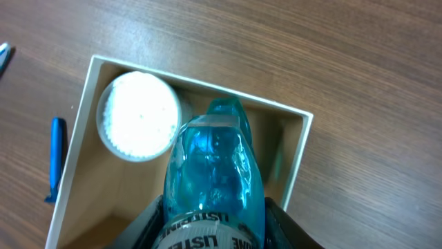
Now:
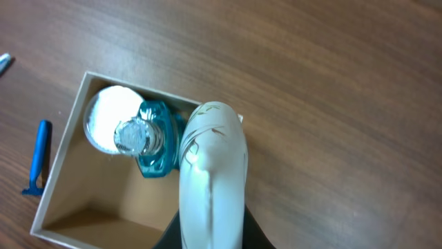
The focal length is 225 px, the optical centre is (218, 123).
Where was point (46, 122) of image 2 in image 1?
[59, 119]
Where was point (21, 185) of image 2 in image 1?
[43, 192]
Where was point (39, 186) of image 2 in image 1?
hidden
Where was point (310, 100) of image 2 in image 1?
[385, 63]
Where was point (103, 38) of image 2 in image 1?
[110, 10]
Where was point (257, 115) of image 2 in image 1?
[313, 89]
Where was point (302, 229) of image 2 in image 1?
[380, 231]
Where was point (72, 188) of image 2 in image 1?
[94, 199]
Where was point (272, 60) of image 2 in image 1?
[329, 13]
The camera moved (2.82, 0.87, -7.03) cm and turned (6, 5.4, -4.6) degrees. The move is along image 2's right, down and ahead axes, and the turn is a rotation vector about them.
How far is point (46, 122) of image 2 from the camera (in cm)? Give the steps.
In image 1: (59, 119)
Lens distortion: small
With the camera's turn undone = (59, 119) rotated by (-6, -5.4, 4.6) degrees = (25, 129)
Parallax in x = 25 - 46 = -21 px
Pixels from centre = 25 - 218 = -193 px
Depth = (focal length * move right - pixels from centre * move ahead) / parallax = (225 * 2.82 - (-193) * (-7.03)) / (-21) = (634.5 - 1356.79) / (-21) = -722.29 / (-21) = 34.4 cm
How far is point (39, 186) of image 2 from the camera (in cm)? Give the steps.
In image 1: hidden, so can't triangulate
Depth ~ 33.9 cm
